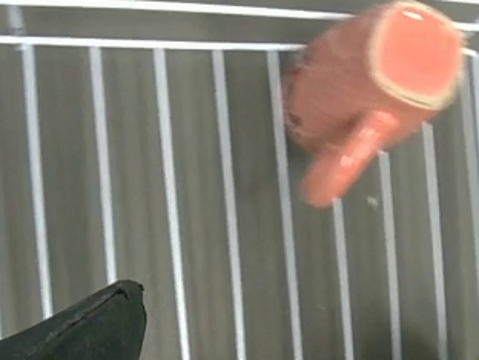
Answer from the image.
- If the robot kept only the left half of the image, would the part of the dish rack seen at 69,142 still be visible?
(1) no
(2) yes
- (2)
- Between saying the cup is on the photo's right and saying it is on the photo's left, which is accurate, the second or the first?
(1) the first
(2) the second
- (1)
